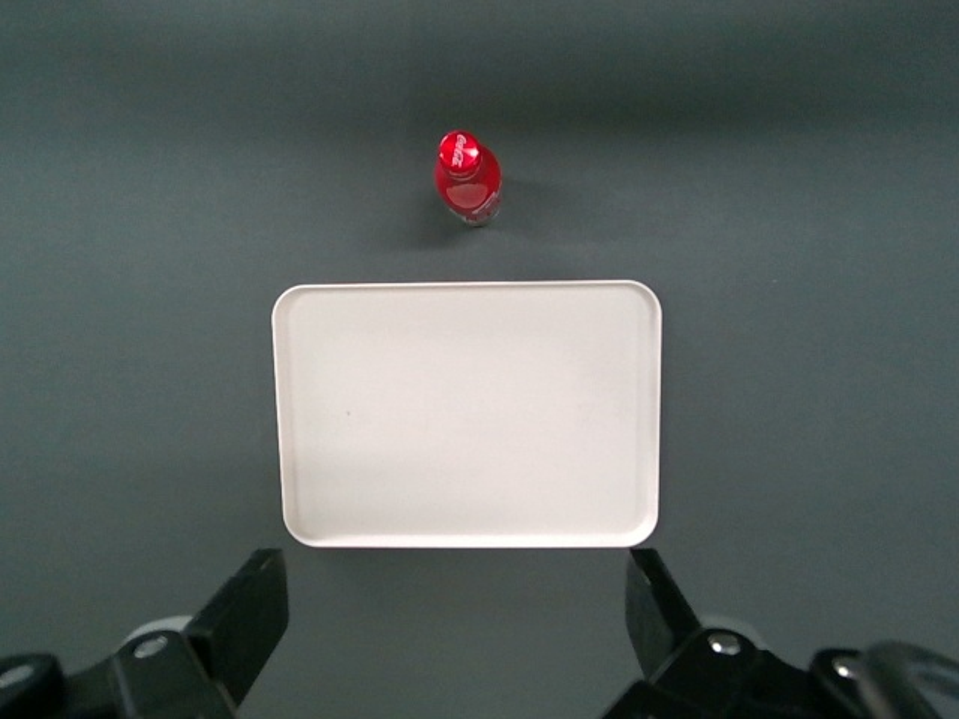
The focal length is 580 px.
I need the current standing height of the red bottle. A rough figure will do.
The red bottle stands 14 centimetres high.
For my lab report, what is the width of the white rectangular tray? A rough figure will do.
The white rectangular tray is roughly 26 centimetres across.
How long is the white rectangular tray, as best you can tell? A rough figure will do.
The length of the white rectangular tray is about 38 centimetres.
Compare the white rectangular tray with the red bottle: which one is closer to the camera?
The white rectangular tray and the red bottle differ in depth, and the closer of them is the red bottle.
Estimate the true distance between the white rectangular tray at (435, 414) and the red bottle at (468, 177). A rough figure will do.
As the crow flies, the white rectangular tray at (435, 414) to the red bottle at (468, 177) is 25 centimetres.
